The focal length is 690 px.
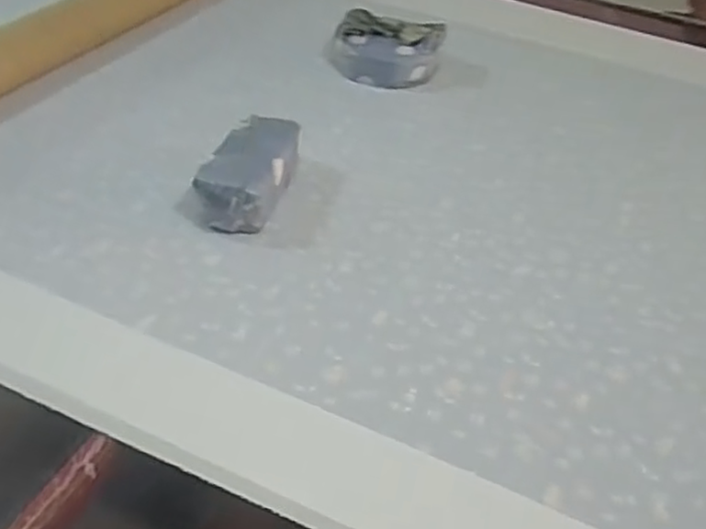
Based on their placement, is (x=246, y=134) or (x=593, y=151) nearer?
(x=246, y=134)

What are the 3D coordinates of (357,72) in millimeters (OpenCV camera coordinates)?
(10, -415, 1480)

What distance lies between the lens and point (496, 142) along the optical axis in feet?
4.575

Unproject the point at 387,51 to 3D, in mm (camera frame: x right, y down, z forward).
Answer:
(76, -462, 1482)

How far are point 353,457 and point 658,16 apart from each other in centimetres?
201.8

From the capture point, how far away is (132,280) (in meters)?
0.993

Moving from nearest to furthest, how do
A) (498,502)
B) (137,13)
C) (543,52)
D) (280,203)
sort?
(498,502) → (280,203) → (137,13) → (543,52)

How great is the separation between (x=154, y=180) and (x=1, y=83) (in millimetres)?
380

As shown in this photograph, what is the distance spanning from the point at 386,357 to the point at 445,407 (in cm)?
10.6

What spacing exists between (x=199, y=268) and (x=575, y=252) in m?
0.608

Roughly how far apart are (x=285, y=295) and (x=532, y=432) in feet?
1.263

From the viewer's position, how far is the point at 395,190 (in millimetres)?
1220

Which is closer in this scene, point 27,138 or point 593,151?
point 27,138

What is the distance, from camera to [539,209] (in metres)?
1.216

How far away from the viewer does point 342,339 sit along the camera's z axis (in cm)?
92.4

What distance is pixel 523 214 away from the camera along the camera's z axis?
3.932 ft

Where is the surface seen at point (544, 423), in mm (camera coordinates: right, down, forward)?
(239, 198, 848)

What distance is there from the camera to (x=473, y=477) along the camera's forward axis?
0.780 meters

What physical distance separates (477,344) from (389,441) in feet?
0.662

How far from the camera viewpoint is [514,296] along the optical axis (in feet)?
3.334

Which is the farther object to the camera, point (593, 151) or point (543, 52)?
point (543, 52)

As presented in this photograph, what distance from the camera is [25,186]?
1.103 metres

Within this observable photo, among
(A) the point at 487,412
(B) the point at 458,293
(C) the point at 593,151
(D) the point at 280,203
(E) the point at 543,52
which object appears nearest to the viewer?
(A) the point at 487,412
